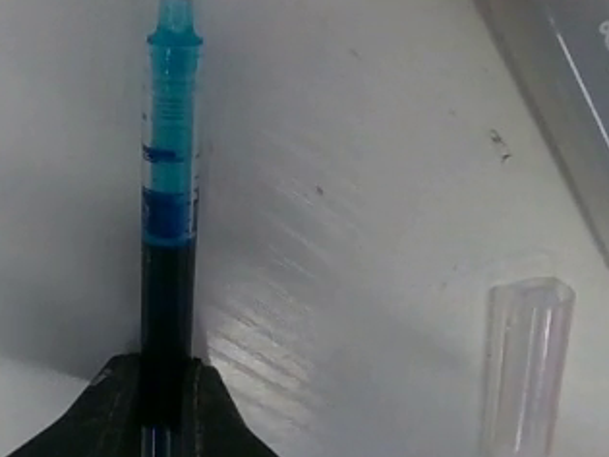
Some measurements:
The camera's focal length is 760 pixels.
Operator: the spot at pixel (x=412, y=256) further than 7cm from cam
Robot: Yep.
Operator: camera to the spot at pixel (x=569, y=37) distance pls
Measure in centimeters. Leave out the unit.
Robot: 12.9
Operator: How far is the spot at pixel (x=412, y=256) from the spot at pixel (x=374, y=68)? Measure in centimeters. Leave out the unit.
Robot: 3.7
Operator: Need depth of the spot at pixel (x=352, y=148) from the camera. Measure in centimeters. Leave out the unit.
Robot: 13.5
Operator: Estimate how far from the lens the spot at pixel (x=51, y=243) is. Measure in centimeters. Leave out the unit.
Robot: 12.8
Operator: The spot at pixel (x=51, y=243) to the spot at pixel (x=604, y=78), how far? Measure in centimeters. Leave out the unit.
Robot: 9.5
